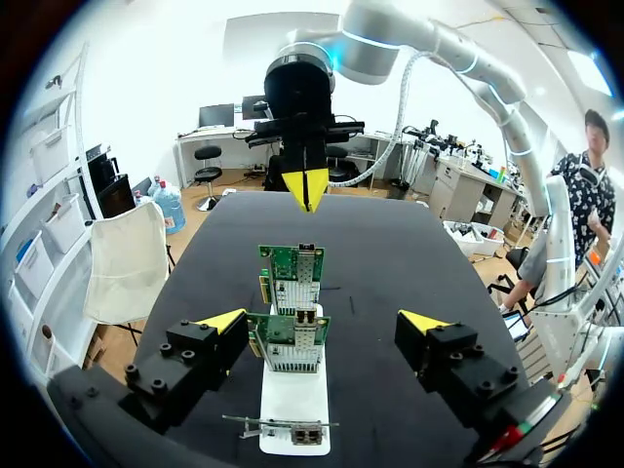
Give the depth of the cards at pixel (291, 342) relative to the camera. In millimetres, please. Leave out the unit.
155

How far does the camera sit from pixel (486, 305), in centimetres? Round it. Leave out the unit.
32

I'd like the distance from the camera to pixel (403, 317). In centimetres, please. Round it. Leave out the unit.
10

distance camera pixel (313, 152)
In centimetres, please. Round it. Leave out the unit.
20

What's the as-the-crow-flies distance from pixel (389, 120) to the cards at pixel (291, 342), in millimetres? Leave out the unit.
3031

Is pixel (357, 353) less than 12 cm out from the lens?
No

